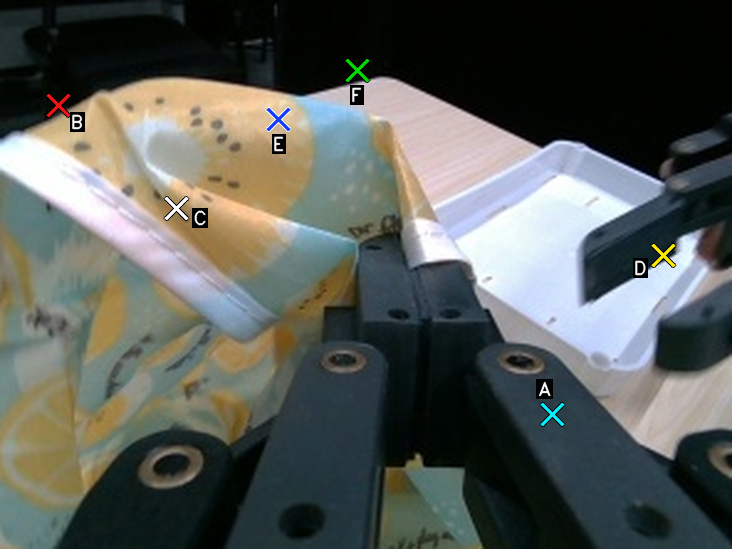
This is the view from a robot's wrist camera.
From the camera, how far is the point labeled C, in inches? around 4.0 inches
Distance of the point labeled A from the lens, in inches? around 2.5 inches
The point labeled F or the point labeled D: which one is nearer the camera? the point labeled D
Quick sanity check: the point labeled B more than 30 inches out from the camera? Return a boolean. true
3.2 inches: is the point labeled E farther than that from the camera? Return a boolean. true
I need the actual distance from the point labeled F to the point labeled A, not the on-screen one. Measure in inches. around 61.9 inches
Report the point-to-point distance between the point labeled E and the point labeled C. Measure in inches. around 1.1 inches
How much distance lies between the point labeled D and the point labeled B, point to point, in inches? around 54.2 inches
